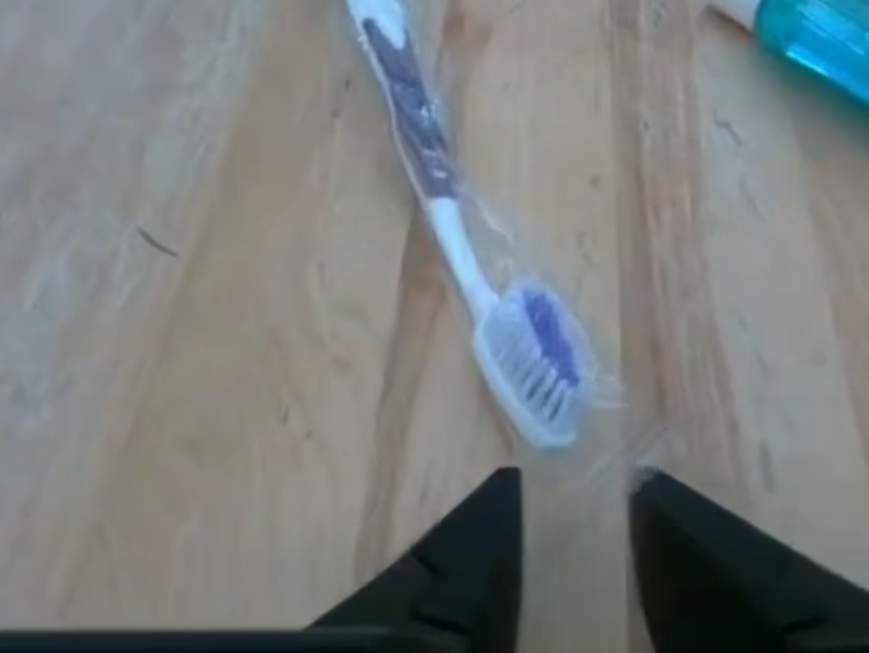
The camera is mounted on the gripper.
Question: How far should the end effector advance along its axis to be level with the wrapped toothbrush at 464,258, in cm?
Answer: approx. 5.0 centimetres

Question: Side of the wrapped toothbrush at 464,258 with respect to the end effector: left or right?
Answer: left

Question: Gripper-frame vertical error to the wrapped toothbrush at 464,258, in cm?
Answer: up by 2.9 centimetres

